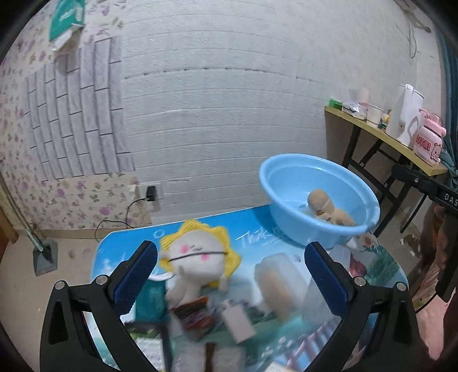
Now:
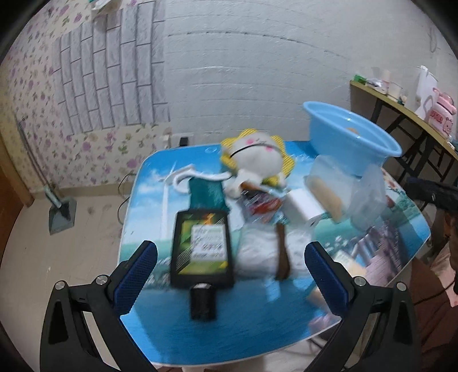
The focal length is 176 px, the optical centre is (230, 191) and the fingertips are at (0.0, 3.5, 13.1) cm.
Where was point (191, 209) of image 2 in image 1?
[135, 321]
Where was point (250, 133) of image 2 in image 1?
[190, 230]
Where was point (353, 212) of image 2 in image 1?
[307, 309]
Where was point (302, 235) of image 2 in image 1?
[231, 355]
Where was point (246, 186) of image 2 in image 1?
[178, 309]
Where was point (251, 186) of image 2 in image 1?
[184, 307]
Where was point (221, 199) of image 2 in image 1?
[162, 307]
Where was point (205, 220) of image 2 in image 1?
[146, 334]
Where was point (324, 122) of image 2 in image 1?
[278, 204]
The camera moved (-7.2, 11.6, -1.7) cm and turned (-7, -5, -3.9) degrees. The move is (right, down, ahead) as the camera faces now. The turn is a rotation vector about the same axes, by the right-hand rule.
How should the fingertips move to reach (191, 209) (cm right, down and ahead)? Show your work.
Match in image 1: (135, 321)
Lens distortion: too large to triangulate
Estimated depth: about 19.4 cm
Right of the camera = (x - centre x) * depth / focal length = (191 - 230) * 19.4 / 176 = -4.3 cm
Down from the camera = (y - centre y) * depth / focal length = (209 - 191) * 19.4 / 176 = 2.0 cm
Offset = (right, down, depth) - fingertips = (-4.3, 2.0, 19.4) - (0.0, 3.5, 13.1) = (-4.3, -1.5, 6.3) cm
Would closing now pinch that exact spot? no
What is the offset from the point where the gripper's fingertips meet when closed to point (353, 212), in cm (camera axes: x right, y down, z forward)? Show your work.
Match in image 1: (307, 309)
Lens distortion: too large to triangulate
Estimated depth: about 20.6 cm
Right of the camera: about 17.8 cm
Down from the camera: about 3.1 cm
Offset = (right, down, depth) - fingertips = (17.8, 3.1, 20.6) - (0.0, 3.5, 13.1) = (17.8, -0.4, 7.5) cm
Would closing now pinch that exact spot? no
